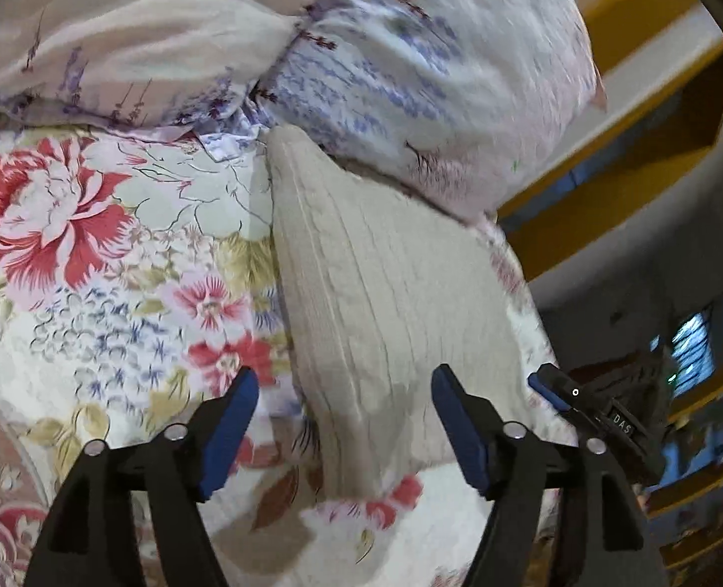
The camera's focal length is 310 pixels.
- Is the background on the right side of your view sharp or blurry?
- It looks blurry.
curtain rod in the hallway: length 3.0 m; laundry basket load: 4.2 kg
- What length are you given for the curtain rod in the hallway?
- The curtain rod's length is given as 3.0 m.
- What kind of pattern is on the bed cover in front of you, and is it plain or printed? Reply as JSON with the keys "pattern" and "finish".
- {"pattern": "floral", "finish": "printed"}
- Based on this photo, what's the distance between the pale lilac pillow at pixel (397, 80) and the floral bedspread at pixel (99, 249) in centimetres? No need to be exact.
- roughly 26 centimeters
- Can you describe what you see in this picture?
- A beige ribbed piece of fabric lies on a flower-patterned bed beside pillows, with dark gripper fingers with blue pads in the foreground.
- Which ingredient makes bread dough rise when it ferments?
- Yeast
